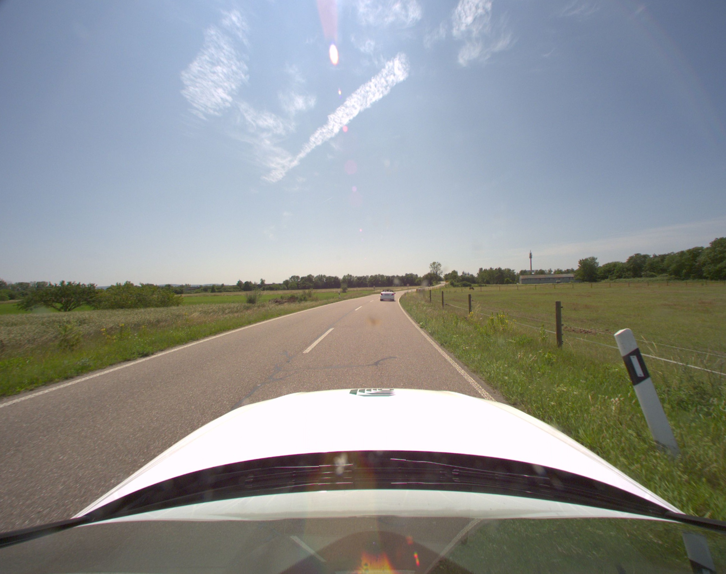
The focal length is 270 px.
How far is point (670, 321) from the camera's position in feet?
51.4

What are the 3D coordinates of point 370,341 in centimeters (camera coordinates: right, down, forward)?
(6, 155, 764)

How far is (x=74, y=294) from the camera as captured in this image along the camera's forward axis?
31899 millimetres

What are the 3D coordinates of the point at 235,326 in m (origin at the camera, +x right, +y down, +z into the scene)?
(-4.97, 1.53, 10.15)

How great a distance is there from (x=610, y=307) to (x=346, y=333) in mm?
26529

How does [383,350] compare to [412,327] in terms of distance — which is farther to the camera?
[412,327]

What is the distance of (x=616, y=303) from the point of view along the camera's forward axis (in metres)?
27.9

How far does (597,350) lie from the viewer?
8.45 meters

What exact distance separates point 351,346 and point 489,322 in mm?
5285

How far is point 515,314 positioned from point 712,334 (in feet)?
28.1

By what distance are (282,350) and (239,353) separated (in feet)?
3.17

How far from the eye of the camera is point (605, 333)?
12036 mm

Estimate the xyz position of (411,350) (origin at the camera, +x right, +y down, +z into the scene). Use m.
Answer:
(1.03, 1.54, 6.50)

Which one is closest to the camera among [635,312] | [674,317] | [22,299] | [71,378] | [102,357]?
[71,378]

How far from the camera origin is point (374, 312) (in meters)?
16.7

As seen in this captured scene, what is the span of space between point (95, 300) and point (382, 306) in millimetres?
34623

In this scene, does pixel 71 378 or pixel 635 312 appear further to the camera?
pixel 635 312

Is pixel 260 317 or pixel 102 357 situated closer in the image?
pixel 102 357

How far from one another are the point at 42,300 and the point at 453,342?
44361 mm

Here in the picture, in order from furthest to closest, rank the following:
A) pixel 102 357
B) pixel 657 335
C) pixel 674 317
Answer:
pixel 674 317 > pixel 657 335 > pixel 102 357

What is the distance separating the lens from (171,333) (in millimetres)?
7761

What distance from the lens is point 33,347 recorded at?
6.87 meters

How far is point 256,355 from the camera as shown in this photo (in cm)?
617
